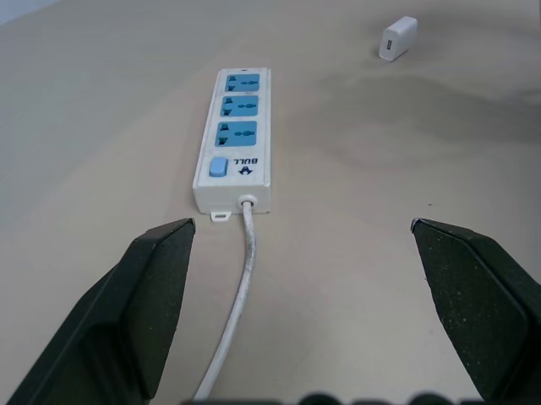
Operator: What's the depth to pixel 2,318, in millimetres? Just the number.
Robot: 210
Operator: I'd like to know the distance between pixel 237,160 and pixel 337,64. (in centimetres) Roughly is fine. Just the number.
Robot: 23
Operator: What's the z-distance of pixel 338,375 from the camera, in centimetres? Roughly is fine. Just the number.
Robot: 18
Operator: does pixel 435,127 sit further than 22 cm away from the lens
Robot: Yes.
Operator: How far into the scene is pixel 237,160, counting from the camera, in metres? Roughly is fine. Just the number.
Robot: 0.25
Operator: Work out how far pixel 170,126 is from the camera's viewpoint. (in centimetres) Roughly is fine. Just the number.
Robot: 33
